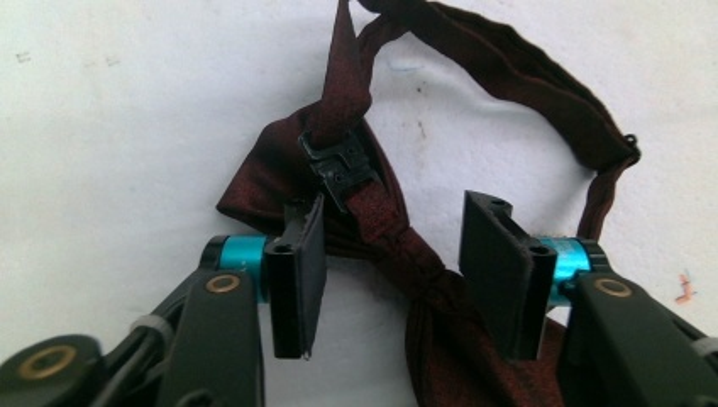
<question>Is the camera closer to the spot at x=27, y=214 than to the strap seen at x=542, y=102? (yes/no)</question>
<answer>yes</answer>
